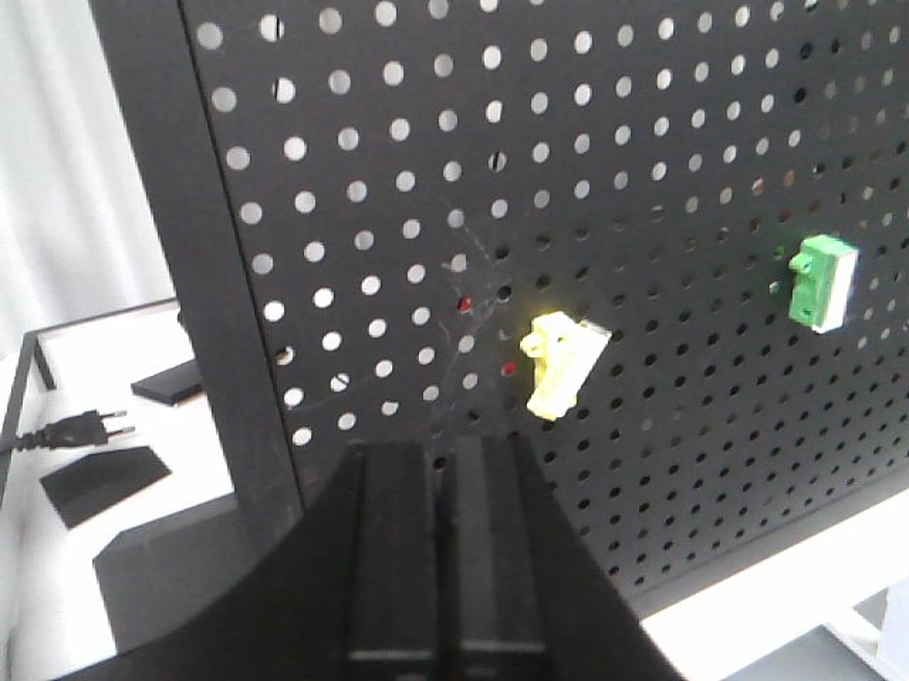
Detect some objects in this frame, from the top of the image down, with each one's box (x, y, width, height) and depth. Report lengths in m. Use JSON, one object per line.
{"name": "black perforated board", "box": [182, 0, 727, 597], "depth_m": 0.265}
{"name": "yellow plastic clip", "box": [520, 311, 92, 110], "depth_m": 0.251}
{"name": "black cable connector", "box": [14, 410, 121, 41], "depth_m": 0.458}

